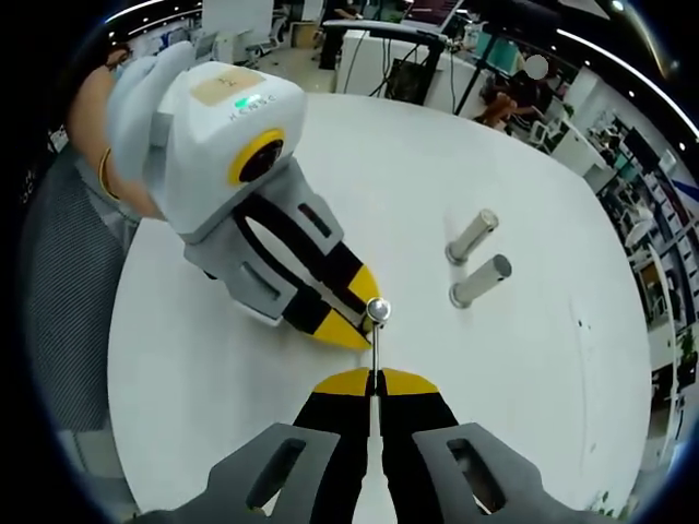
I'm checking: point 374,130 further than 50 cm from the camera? no
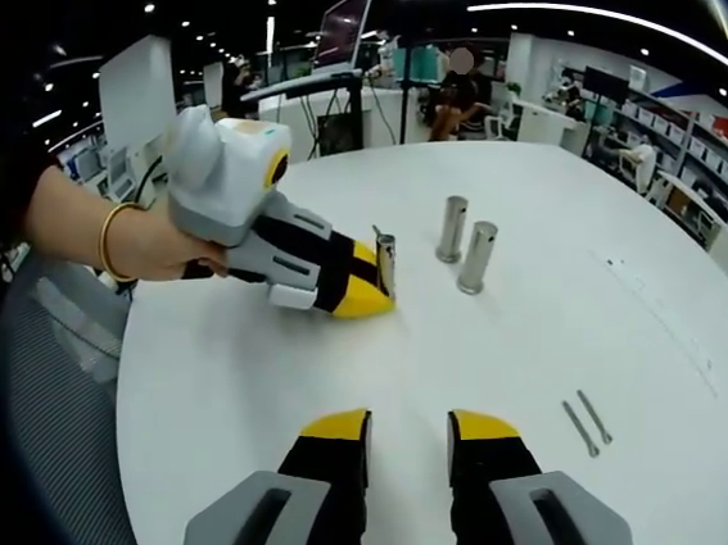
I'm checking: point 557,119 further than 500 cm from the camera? no
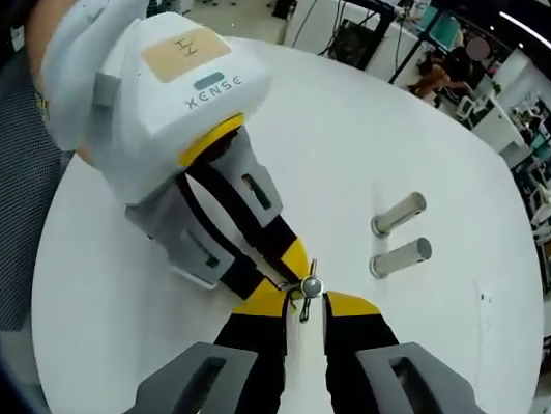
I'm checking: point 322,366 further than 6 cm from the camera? yes
